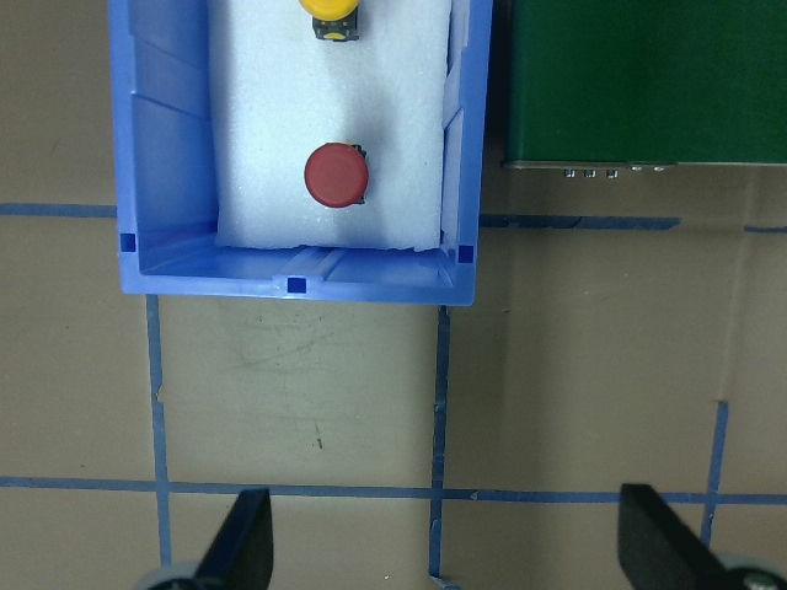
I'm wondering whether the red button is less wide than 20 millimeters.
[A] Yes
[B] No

[B]

